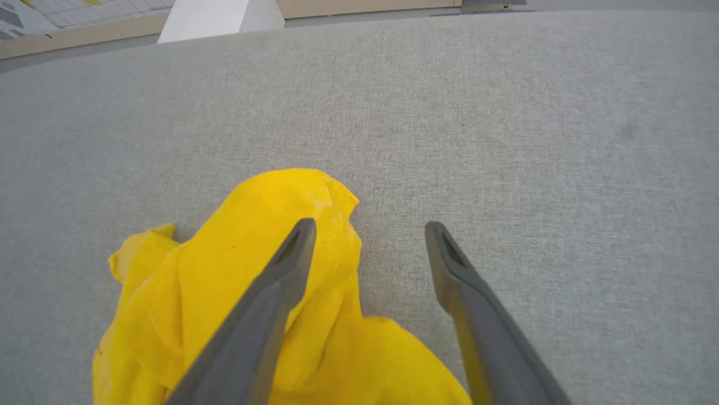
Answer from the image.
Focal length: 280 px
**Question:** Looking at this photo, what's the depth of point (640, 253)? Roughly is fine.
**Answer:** 148mm.

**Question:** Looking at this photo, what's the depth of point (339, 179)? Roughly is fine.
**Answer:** 189mm.

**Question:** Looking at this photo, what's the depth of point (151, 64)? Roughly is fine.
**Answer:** 275mm.

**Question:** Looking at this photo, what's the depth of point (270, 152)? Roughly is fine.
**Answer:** 206mm.

